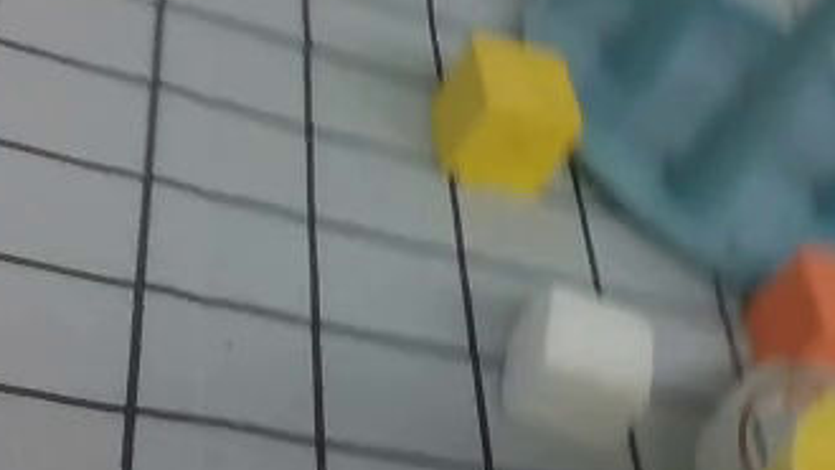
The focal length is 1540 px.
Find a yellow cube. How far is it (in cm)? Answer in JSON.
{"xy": [508, 102], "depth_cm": 47.7}
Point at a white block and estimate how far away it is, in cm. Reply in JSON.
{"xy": [577, 382], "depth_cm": 41.9}
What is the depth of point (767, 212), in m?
0.564
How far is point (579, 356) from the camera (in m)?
0.422
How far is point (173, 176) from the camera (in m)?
0.436
